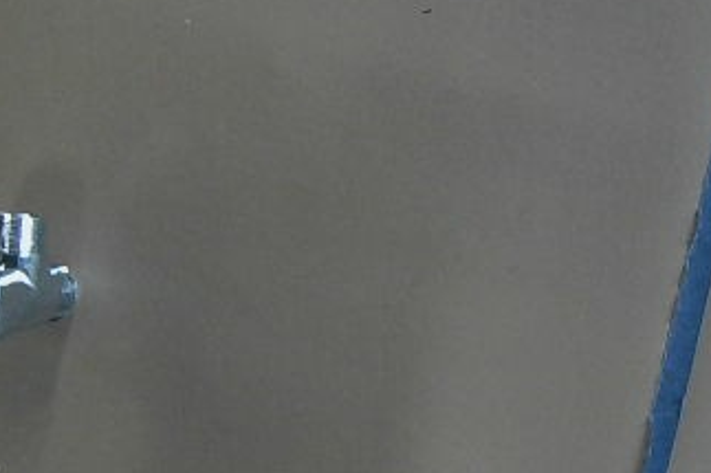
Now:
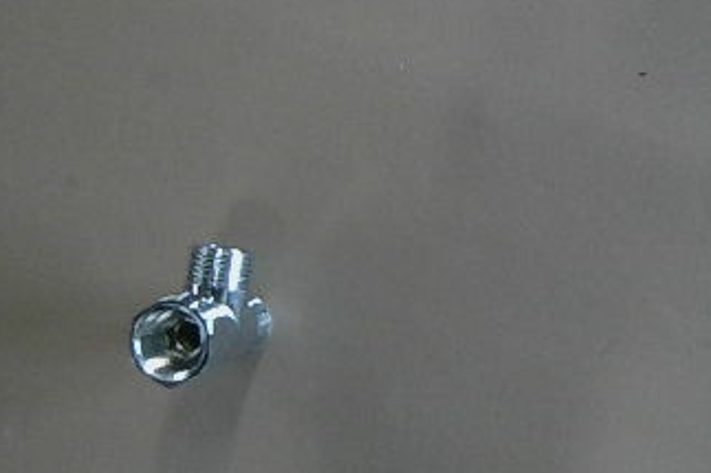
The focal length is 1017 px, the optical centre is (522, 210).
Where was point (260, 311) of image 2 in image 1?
[66, 278]
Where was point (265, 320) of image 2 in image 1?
[71, 286]
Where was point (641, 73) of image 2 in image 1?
[425, 11]
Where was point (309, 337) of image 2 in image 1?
[118, 299]
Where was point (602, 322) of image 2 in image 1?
[408, 256]
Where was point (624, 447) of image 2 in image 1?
[439, 375]
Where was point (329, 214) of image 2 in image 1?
[126, 174]
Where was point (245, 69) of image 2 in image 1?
[26, 34]
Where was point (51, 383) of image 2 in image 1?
out of view
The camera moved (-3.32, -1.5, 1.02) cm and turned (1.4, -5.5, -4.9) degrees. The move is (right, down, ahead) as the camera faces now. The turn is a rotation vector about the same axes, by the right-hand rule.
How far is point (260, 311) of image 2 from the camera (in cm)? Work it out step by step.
Same point in image 1: (66, 278)
Lens distortion: small
Without the rotation = (66, 278) rotated by (-1.4, 5.5, 4.9) degrees = (173, 266)
Shift in x = 173 − 260 = -87 px
Pixels from centre = 173 − 522 = -349 px
Depth = (focal length × move right − pixels from centre × move ahead) / shift = (1017 × (-3.32) − (-349) × 1.02) / (-87) = (-3376.44 − (-355.98)) / (-87) = -3020.46 / (-87) = 34.7 cm
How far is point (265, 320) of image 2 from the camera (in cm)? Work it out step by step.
Same point in image 1: (71, 286)
Lens distortion: small
Without the rotation = (71, 286) rotated by (-1.4, 5.5, 4.9) degrees = (177, 274)
Shift in x = 177 − 265 = -88 px
Pixels from centre = 177 − 522 = -345 px
Depth = (focal length × move right − pixels from centre × move ahead) / shift = (1017 × (-3.32) − (-345) × 1.02) / (-88) = (-3376.44 − (-351.9)) / (-88) = -3024.54 / (-88) = 34.4 cm
